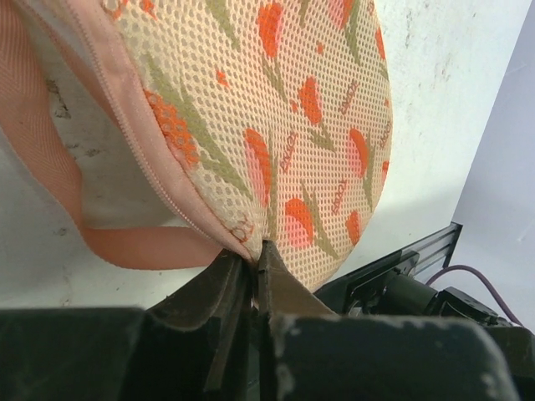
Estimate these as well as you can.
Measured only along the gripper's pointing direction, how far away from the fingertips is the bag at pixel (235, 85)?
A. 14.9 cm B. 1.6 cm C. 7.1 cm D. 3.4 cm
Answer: D
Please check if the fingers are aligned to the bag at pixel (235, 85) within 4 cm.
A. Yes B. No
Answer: B
